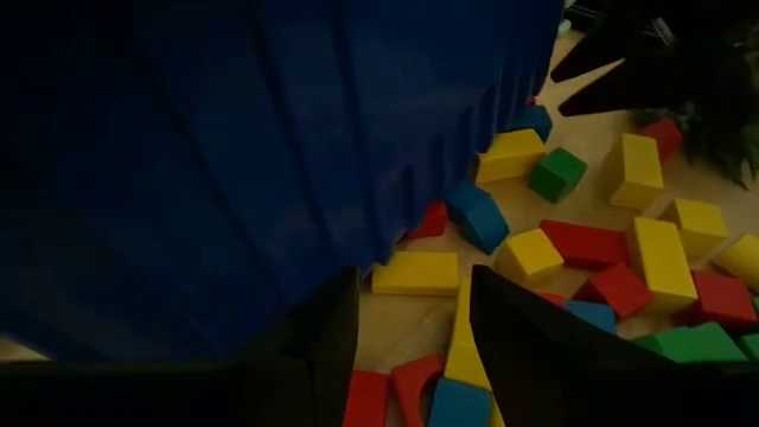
Operator: Break down the path from the hand to the blue block at [597, 313] into its three gripper-frame parts. No need to be exact. Write numbers in words.
Robot: Right: five inches, down: three inches and forward: four inches
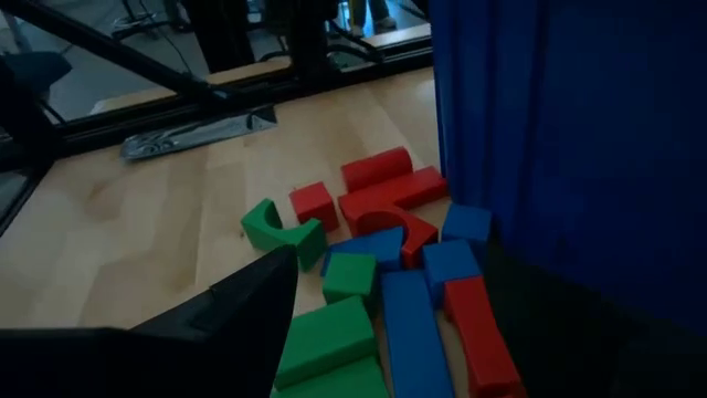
Operator: Break down the path from the hand to the longer green brick at [329, 336] into its three gripper-frame parts. No need to be exact. Write numbers in words.
Robot: Left: one inch, down: three inches and forward: two inches
